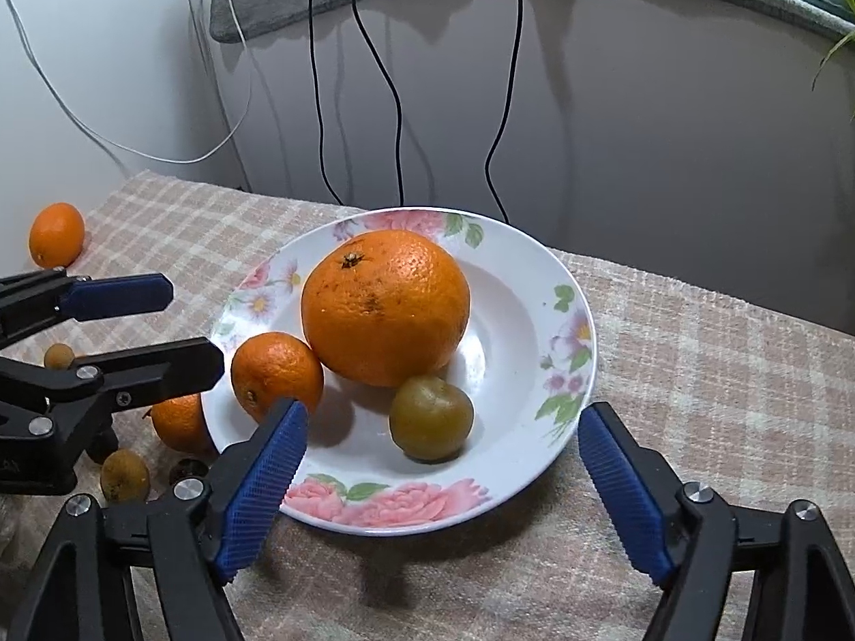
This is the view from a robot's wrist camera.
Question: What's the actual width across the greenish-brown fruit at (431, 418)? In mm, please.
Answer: I'd estimate 32 mm.

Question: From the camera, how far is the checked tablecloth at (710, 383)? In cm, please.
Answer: Around 18.0 cm.

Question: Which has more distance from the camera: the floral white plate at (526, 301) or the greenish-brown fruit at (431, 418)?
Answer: The floral white plate is further away.

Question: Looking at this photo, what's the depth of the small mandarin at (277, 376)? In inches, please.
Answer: Looks like 5.7 in.

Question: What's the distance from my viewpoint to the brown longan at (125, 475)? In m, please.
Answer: Roughly 0.141 m from the viewpoint.

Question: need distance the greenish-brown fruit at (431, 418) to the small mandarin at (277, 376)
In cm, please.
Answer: About 5.9 cm, straight-line.

